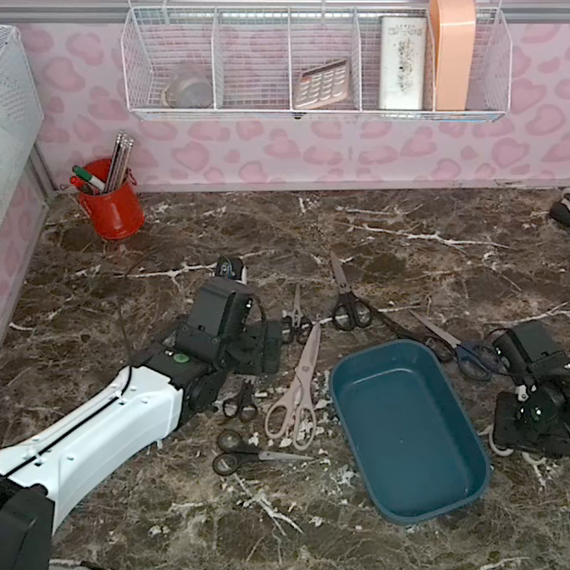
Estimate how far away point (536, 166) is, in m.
1.248
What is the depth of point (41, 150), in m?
1.203
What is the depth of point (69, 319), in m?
1.056
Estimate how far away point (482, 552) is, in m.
0.813
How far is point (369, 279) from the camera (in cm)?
109.8
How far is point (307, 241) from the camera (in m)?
1.151
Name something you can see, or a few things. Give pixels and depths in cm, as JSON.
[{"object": "black scissors lying sideways", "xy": [226, 462], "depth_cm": 89.1}, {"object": "large black handled scissors", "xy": [351, 312], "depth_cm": 104.7}, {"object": "pink rectangular box", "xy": [453, 20], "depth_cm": 82.4}, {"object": "small dark scissors", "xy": [296, 325], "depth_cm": 103.6}, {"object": "clear tape roll", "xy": [185, 91], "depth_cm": 94.7}, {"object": "small brown calculator", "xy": [328, 82], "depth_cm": 96.3}]
